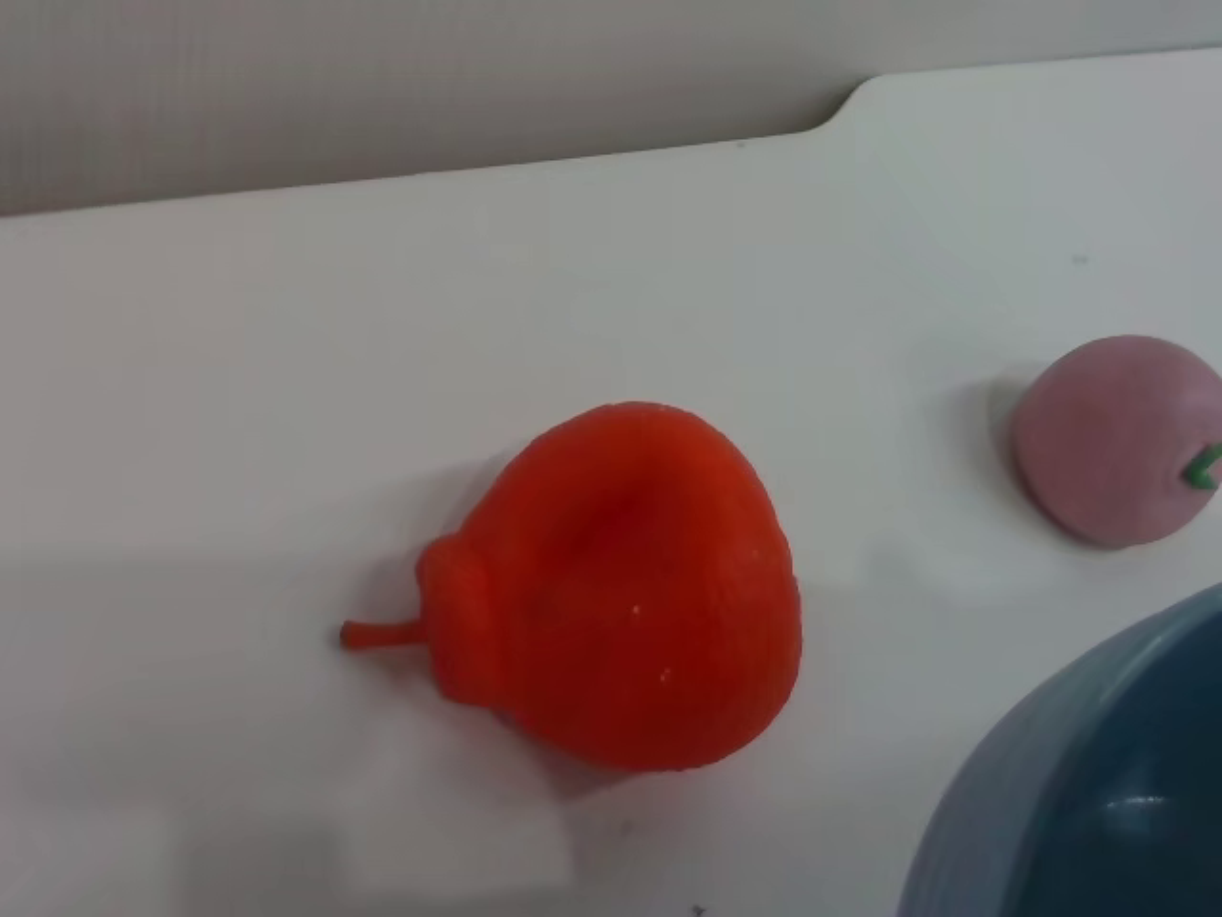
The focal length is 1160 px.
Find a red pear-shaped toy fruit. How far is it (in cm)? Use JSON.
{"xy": [621, 583], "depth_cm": 23.9}
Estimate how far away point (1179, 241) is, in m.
0.47
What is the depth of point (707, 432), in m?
0.26
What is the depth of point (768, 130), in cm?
45.6
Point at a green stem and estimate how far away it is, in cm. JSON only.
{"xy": [1200, 470], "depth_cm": 35.1}
